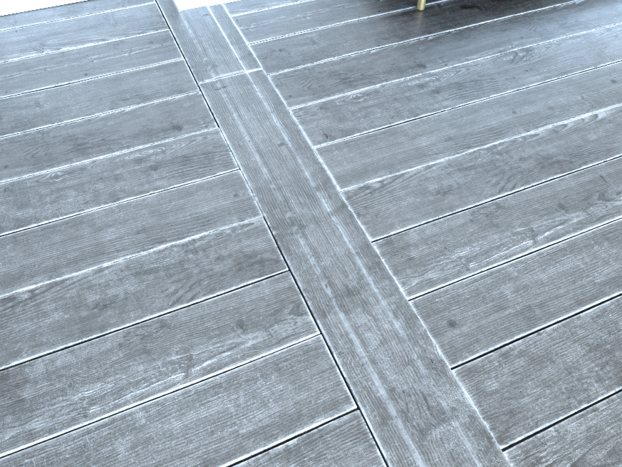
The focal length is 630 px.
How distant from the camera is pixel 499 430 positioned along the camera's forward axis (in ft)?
4.04

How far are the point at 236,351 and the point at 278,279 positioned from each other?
0.19 meters

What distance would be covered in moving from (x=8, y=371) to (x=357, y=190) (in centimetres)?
87

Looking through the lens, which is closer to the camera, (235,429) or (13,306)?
(235,429)

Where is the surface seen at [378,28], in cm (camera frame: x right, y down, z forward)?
(23, -69, 206)

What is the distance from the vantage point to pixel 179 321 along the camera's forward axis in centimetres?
135

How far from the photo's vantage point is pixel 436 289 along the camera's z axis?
1.43 metres

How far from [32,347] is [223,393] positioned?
404 mm

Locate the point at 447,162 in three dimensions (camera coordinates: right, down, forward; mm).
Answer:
(365, -189, 1672)

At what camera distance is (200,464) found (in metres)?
1.18

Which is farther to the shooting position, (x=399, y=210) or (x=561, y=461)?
(x=399, y=210)

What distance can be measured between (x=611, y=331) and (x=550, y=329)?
0.13 metres

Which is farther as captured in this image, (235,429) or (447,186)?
(447,186)

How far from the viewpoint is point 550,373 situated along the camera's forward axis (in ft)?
4.29

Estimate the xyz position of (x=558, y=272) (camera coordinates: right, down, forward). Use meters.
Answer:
(0.57, 0.09, 1.46)

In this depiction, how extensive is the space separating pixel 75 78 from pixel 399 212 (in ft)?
3.42

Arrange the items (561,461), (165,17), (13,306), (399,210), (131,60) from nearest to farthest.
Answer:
1. (561,461)
2. (13,306)
3. (399,210)
4. (131,60)
5. (165,17)

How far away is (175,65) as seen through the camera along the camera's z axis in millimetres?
1888

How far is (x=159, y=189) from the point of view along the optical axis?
5.17 ft

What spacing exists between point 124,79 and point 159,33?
25cm

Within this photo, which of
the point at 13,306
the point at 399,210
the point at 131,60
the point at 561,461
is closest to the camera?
the point at 561,461

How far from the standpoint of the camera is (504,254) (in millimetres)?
1489

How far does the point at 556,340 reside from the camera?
1355 millimetres
